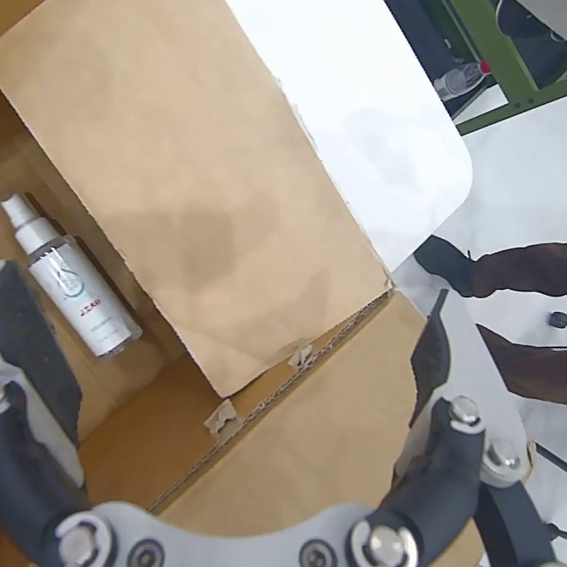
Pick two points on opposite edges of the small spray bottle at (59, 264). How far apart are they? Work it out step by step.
True size ≈ 13.6 cm
Edges: (8, 198), (123, 348)
Apparent size = √((123 - 8)² + (348 - 198)²) = 189 px
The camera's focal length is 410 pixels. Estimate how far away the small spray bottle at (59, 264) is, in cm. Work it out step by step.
Distance = focal length · true size / apparent size = 410 · 13.6 / 189 = 29.5 cm
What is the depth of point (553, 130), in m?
1.428
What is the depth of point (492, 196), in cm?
130.9
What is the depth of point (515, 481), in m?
0.076
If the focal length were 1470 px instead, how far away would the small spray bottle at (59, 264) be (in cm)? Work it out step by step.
Distance = focal length · true size / apparent size = 1470 · 13.6 / 189 = 105.8 cm
